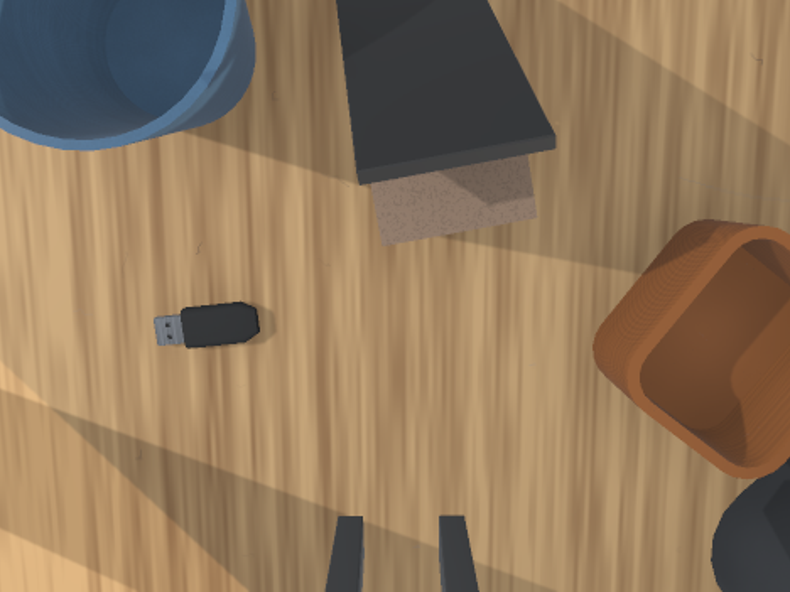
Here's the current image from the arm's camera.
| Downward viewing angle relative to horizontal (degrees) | 81 |
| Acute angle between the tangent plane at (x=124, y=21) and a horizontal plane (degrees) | 0 |
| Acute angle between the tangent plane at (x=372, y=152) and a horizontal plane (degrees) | 54 |
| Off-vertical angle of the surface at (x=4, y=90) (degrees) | 8 |
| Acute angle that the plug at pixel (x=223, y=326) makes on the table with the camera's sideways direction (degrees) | 6 |
